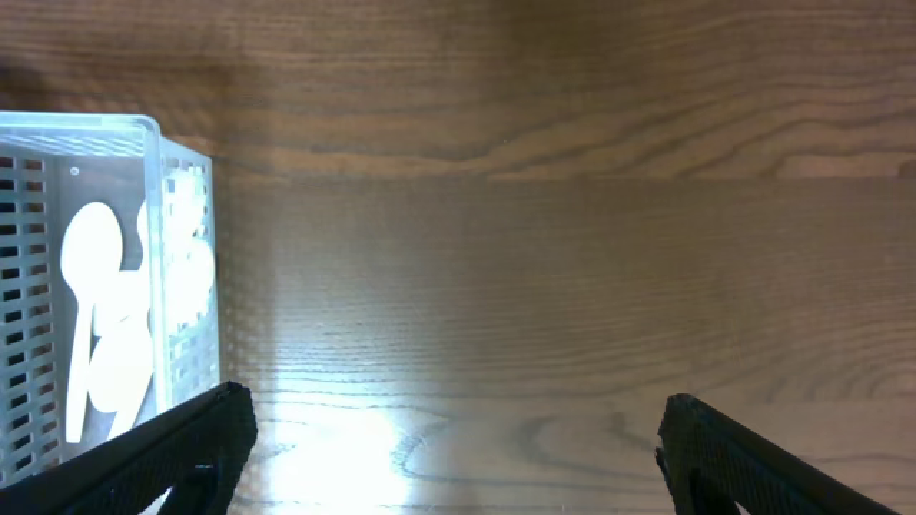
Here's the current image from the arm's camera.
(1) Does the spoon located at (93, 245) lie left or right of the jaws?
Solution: Left, no doubt.
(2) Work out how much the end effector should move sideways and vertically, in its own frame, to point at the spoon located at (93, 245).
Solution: It's 0.247 meters left and 0.053 meters down.
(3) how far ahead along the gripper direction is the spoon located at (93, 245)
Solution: 0.214 meters.
